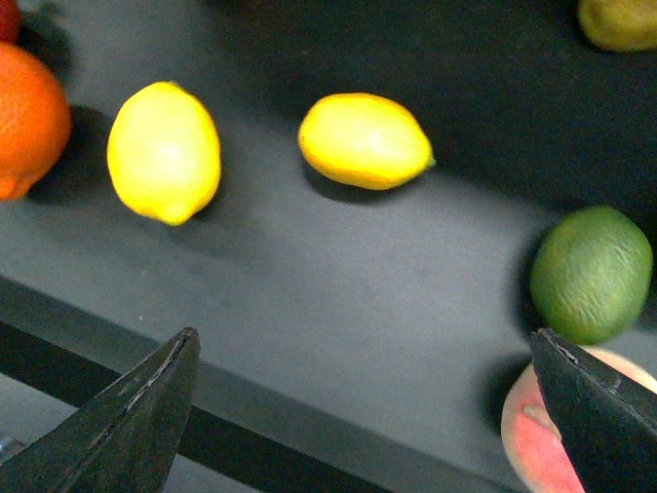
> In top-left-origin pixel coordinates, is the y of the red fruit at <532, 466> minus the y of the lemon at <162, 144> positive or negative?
positive
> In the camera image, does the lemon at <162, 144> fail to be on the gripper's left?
no
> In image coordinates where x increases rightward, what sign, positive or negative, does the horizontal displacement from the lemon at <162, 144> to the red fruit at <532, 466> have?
positive
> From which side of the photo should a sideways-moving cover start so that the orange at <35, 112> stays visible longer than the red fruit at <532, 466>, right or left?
right
